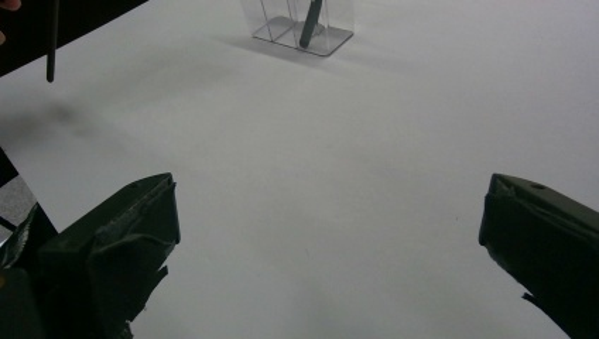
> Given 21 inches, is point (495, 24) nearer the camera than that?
Yep
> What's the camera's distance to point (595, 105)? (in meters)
0.234
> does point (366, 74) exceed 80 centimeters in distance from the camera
Nope
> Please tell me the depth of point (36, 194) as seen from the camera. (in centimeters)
28.8
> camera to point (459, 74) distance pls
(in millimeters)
282
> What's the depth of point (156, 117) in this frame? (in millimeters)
328
